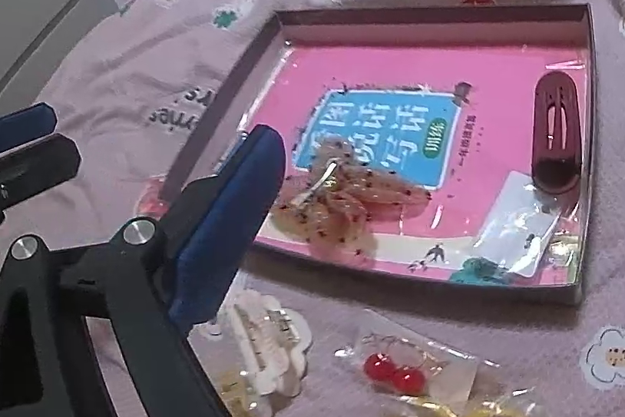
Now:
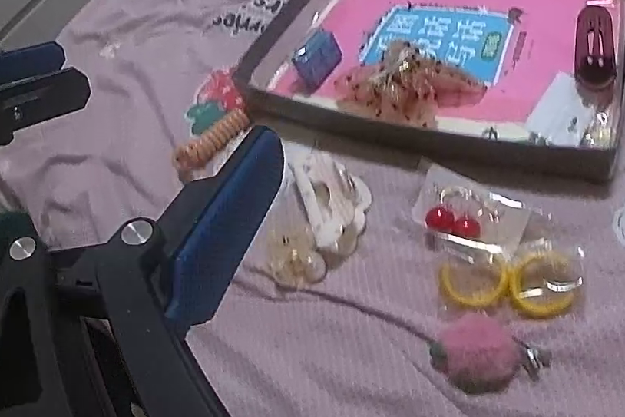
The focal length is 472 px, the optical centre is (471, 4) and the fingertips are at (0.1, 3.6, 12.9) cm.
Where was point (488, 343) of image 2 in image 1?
out of view
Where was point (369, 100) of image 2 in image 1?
[301, 220]
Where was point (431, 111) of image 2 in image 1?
[367, 231]
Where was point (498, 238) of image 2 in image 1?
[445, 391]
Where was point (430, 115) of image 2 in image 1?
[367, 236]
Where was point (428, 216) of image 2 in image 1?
[366, 366]
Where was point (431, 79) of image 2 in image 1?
[361, 196]
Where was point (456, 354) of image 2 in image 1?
out of view
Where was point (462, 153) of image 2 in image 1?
[405, 286]
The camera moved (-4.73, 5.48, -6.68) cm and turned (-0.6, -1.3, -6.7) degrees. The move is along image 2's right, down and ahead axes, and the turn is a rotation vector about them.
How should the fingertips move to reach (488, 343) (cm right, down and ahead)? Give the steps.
In image 1: out of view, so can't triangulate
Estimated depth ≈ 18.3 cm
Right of the camera ≈ 0.8 cm
Down from the camera ≈ 16.2 cm
Offset = (right, down, depth) - fingertips = (0.8, 16.2, 18.3) - (0.1, 3.6, 12.9) = (0.7, 12.6, 5.4) cm
If I closed now, would that point be between the fingertips? no
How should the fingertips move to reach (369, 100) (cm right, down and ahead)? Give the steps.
In image 1: (301, 220)
Lens distortion: too large to triangulate
Estimated depth ≈ 34.6 cm
Right of the camera ≈ -7.7 cm
Down from the camera ≈ 7.3 cm
Offset = (right, down, depth) - fingertips = (-7.7, 7.3, 34.6) - (0.1, 3.6, 12.9) = (-7.8, 3.7, 21.7) cm
If I closed now, would that point be between the fingertips? no
